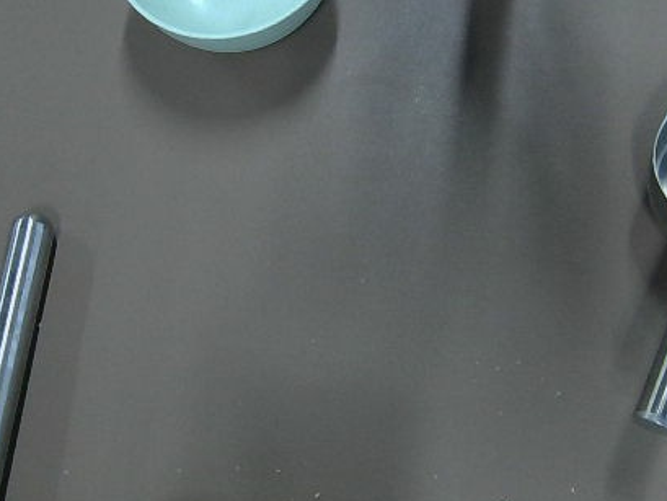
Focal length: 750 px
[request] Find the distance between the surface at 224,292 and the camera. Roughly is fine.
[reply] 0.43m
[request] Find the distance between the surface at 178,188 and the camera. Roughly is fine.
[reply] 0.45m
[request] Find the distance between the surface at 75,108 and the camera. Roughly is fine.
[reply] 0.47m
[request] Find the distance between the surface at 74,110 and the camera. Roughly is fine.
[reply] 0.47m
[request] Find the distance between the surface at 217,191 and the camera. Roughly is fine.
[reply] 0.45m
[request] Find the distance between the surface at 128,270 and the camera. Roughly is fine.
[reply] 0.44m
